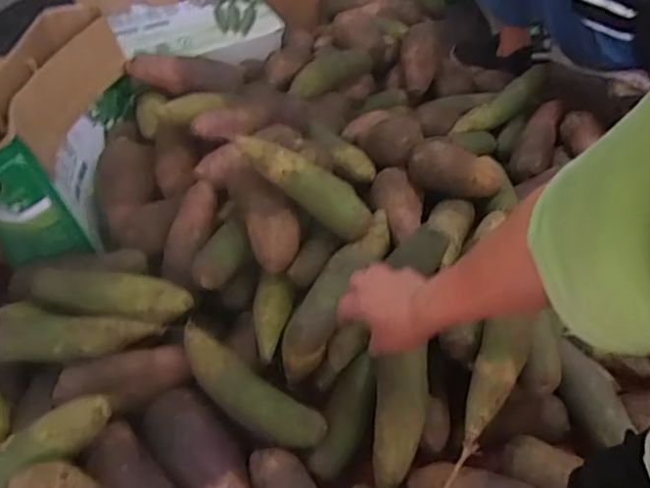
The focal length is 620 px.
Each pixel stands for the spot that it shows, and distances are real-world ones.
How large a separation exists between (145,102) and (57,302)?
1.364ft

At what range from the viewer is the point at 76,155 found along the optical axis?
989mm

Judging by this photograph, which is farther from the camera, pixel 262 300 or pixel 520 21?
pixel 520 21

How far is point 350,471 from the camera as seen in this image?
27.92 inches

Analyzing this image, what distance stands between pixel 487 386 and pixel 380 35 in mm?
934

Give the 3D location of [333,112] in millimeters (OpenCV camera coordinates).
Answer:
(15, -239, 1117)

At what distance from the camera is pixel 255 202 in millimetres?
778

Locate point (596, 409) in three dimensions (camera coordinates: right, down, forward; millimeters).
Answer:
(309, 187, 691)

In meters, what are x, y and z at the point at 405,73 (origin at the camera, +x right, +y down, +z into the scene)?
(0.173, -0.364, 1.314)

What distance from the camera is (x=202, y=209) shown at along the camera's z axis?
81.9 cm

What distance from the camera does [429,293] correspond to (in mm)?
512

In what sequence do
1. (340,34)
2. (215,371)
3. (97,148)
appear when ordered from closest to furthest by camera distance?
(215,371) → (97,148) → (340,34)

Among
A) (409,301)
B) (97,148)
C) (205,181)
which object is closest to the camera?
(409,301)

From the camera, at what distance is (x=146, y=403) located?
2.289 ft

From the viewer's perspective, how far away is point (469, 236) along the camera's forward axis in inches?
31.75

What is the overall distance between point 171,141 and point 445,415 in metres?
0.598

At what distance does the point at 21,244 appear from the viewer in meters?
0.878

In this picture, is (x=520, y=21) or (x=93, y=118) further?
(x=520, y=21)

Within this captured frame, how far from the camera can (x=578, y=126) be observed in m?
1.072

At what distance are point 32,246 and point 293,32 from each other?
2.434ft

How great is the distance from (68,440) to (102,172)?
1.374 feet

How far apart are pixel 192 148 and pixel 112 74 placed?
24.2 centimetres

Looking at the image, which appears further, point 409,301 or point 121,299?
point 121,299
